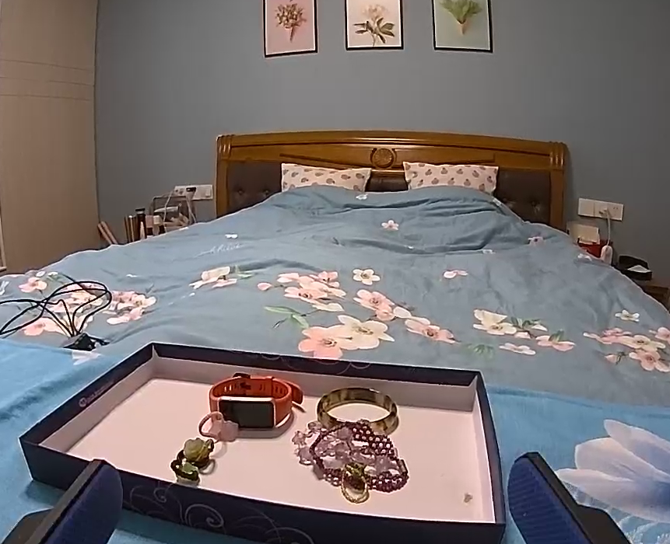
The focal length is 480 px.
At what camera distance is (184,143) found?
2633mm

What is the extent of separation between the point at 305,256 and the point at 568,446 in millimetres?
843

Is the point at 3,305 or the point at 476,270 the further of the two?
the point at 476,270

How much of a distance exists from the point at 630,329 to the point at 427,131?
168.8 centimetres

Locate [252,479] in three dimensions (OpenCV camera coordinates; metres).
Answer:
(-0.052, 0.130, 0.279)

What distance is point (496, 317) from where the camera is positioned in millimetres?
920

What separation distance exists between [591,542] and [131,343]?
0.67m

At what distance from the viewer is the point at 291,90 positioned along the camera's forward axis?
2432 mm

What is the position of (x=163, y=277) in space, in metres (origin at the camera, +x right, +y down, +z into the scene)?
(-0.426, 0.008, 1.137)

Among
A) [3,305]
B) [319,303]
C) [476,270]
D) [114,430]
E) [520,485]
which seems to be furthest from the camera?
[476,270]

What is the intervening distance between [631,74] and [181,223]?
2.59 metres

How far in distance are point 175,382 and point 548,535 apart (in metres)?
0.38

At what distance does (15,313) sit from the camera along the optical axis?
0.85 m

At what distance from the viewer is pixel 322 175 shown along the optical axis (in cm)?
225.7

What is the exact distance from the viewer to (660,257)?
2.13 metres

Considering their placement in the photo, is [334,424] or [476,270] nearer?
[334,424]

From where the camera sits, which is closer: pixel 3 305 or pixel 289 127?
pixel 3 305

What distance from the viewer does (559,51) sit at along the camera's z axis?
2054 millimetres

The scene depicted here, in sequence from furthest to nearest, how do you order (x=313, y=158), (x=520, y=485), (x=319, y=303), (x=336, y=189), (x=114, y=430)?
(x=313, y=158) > (x=336, y=189) > (x=319, y=303) > (x=114, y=430) > (x=520, y=485)

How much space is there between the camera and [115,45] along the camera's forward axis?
2.60 meters

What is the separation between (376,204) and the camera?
2.05 metres

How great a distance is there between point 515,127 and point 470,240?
88.8 centimetres

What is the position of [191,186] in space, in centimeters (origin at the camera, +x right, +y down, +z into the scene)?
(-82.3, -50.8, 267.0)
